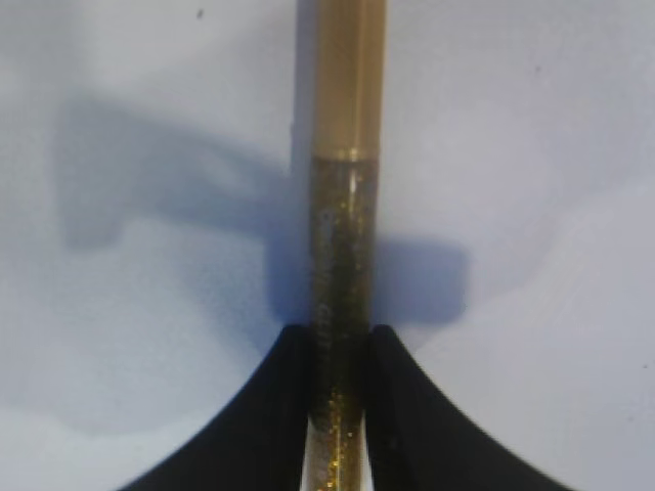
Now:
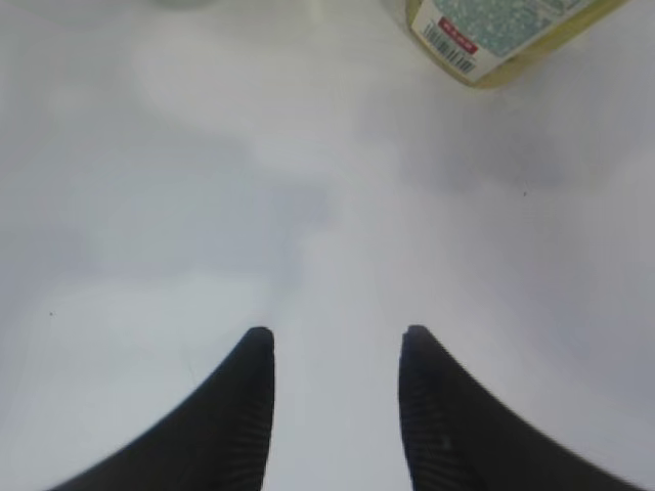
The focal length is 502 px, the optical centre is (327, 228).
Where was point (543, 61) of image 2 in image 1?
out of view
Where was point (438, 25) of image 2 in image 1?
out of view
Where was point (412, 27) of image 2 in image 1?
out of view
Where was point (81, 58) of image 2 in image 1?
out of view
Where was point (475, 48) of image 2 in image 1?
out of view
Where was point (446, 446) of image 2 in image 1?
on the gripper
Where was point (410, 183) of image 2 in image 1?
out of view
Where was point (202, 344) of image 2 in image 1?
out of view
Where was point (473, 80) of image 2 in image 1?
out of view
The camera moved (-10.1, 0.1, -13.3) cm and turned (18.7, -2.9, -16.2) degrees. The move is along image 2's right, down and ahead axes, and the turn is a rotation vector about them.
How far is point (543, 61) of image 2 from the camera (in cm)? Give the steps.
Match in image 1: out of view, so can't triangulate
Depth by eye: about 23.1 cm
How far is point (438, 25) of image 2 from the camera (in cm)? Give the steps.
Match in image 1: out of view, so can't triangulate
Depth by eye: about 19.6 cm
